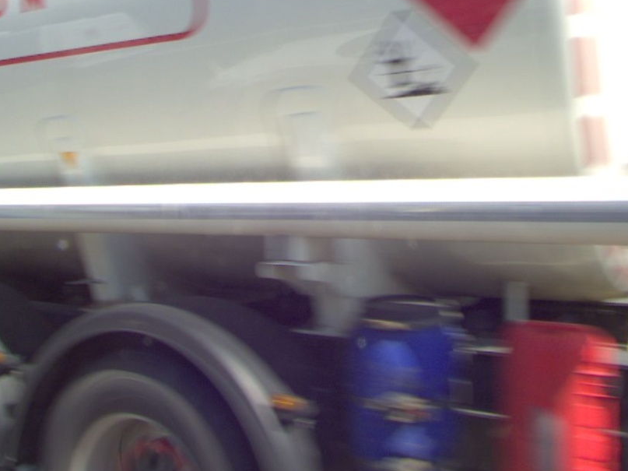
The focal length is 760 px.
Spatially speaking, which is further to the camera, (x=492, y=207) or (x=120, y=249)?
(x=120, y=249)

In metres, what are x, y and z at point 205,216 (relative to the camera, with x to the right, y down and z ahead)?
(-0.34, -0.06, 2.35)

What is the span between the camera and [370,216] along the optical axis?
2.45m

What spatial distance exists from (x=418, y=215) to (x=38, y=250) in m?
1.95

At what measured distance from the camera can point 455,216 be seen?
7.72ft

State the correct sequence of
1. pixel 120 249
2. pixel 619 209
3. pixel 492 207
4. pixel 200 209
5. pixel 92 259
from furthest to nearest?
1. pixel 92 259
2. pixel 120 249
3. pixel 200 209
4. pixel 492 207
5. pixel 619 209

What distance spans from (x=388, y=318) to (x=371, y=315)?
278 mm

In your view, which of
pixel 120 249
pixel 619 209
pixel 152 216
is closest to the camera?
pixel 619 209

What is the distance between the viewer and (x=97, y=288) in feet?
11.6

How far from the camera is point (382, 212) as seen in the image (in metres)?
2.50

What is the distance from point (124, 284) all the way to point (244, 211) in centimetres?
158

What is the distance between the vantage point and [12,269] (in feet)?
11.6

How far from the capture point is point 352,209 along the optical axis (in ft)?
6.84

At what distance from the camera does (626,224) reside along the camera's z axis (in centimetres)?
173

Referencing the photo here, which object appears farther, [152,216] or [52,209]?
[52,209]

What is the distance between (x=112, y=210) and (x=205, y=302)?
1355 mm

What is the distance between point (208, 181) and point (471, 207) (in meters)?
1.10

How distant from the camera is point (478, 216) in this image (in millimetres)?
2309

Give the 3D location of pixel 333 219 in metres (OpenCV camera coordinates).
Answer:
(0.05, -0.04, 2.13)

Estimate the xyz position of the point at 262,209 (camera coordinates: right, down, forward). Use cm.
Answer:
(-15, -7, 221)

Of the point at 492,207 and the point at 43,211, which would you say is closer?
the point at 492,207

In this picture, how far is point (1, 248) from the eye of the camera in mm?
3536

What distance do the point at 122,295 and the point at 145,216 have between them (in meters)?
0.80
